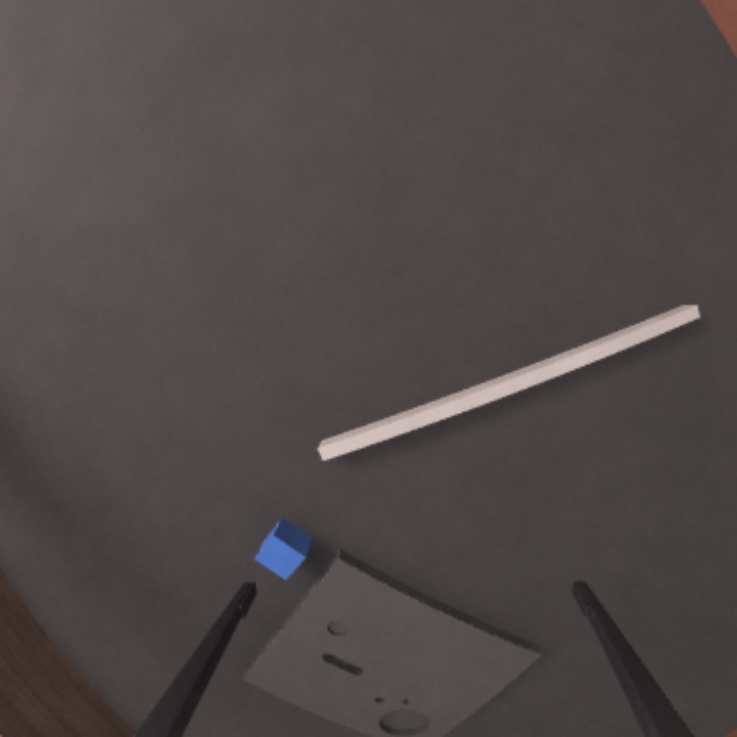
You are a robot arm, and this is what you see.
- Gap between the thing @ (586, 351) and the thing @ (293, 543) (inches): 2
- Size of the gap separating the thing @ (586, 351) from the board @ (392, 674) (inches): 3
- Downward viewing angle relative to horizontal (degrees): 81
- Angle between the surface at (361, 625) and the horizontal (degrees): 0
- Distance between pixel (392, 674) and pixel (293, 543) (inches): 6
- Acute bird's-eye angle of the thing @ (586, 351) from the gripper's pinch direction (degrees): 19
